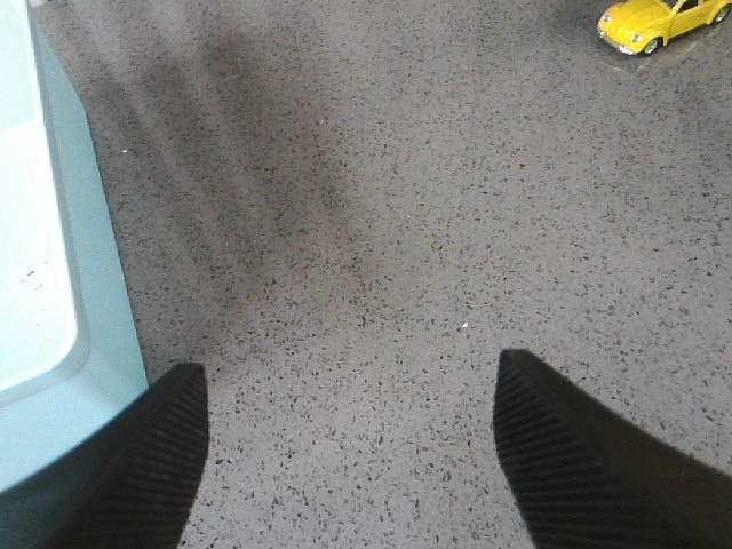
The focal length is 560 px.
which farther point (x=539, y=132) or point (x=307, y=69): Point (x=307, y=69).
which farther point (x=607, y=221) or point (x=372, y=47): Point (x=372, y=47).
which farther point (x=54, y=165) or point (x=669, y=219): Point (x=669, y=219).
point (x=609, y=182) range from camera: 370 millimetres.
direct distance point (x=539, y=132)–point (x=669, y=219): 105 millimetres.
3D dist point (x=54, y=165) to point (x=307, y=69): 231 millimetres.
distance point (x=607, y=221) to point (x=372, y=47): 242 millimetres.
